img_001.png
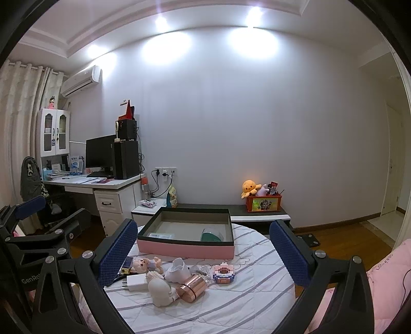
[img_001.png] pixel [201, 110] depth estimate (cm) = 146
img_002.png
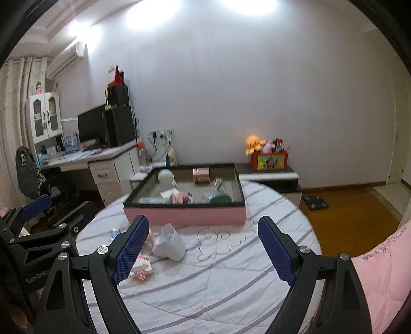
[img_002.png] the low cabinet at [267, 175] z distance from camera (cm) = 120
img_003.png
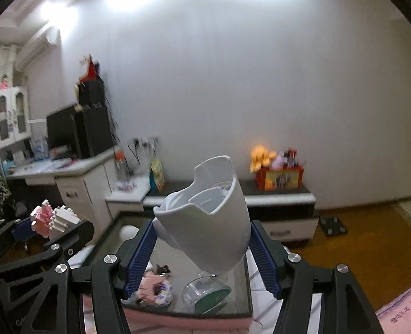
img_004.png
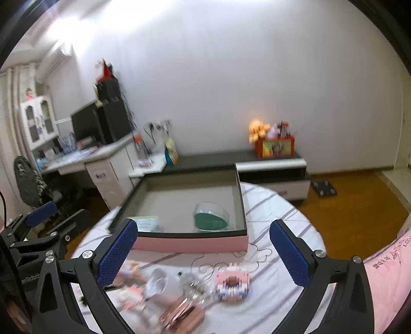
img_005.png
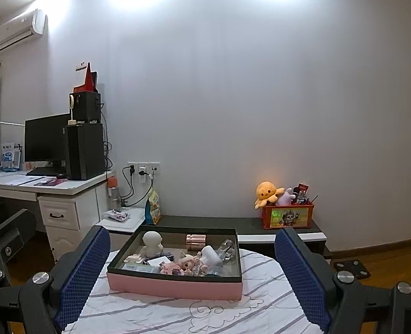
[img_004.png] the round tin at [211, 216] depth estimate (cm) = 27
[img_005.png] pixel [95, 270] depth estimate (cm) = 9
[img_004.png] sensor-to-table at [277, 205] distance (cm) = 32
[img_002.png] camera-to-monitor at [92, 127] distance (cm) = 134
